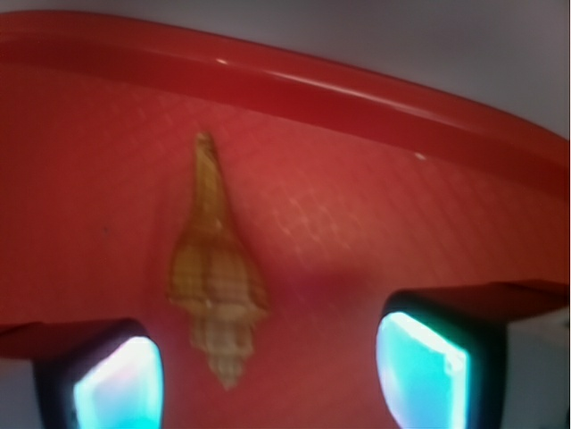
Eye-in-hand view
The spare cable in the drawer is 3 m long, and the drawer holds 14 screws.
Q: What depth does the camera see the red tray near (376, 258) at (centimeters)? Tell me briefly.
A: Roughly 12.8 centimetres from the viewpoint.
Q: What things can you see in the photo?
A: I can see a spiral seashell, a red tray, two gripper fingers with glowing tips and a grey surface.
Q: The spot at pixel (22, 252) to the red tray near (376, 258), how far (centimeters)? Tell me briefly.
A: Approximately 15.7 centimetres.
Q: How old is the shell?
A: I can't tell from the photo.
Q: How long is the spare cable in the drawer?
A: The spare cable is 3 m long.
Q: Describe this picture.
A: A pointed, brownish spiral shell lies on a red tray with a raised rim, while two dark gripper fingers with glowing blue-green tips reach in from the bottom.
